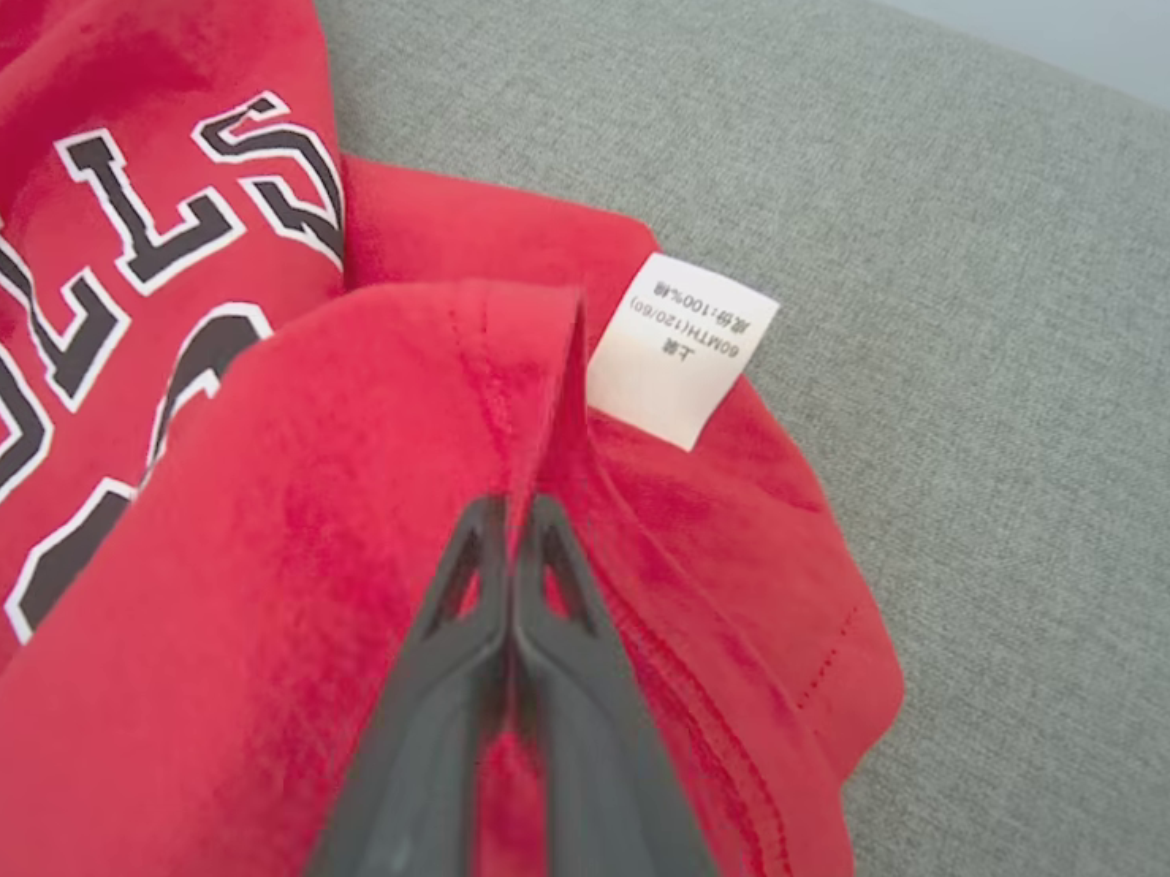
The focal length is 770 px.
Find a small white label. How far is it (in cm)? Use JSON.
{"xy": [679, 347], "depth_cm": 14.1}
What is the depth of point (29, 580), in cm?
15.3
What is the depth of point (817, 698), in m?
0.139
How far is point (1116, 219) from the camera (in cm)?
19.0
